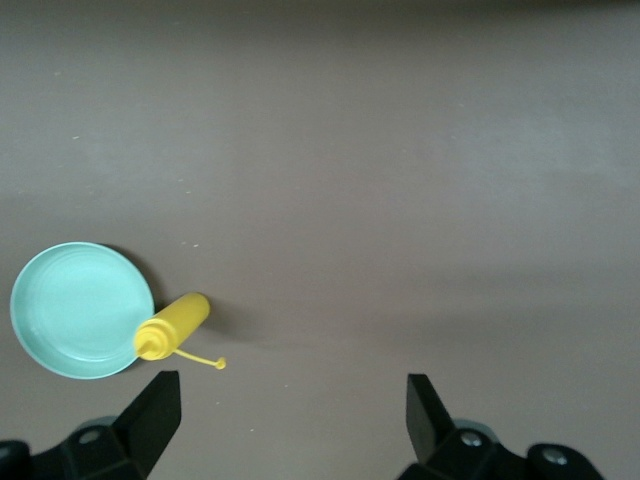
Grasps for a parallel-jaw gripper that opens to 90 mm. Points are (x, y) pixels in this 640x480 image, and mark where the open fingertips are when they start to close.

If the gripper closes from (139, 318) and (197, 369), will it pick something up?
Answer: Yes

